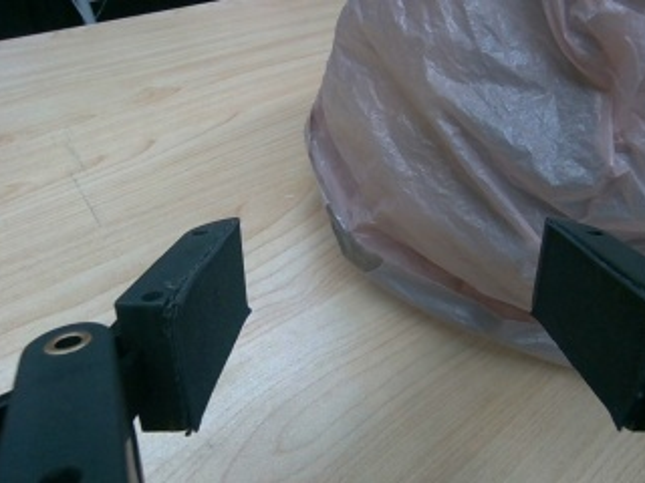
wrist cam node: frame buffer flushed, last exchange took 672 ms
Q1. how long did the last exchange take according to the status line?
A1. 672 ms

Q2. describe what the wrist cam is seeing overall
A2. A crumpled, translucent pinkish plastic bag rests on a light wood-grain surface at the upper right. Two black gripper fingers reach in from the left and right edges of the view. Most of the surface on the left is bare apart from a few faint marks.

Q3. Tell me the distance between the camera and the spot at pixel (83, 159). Round it.
A3. around 29 cm

Q4. Find the distance between the spot at pixel (341, 439) and the point at pixel (359, 246). Round it.
A4. around 8 cm

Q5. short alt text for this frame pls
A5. Gripper near a pinkish plastic bag

Q6. Give the depth of the point at pixel (359, 246) relative to the camera. Round it.
A6. around 20 cm

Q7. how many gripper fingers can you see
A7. Two

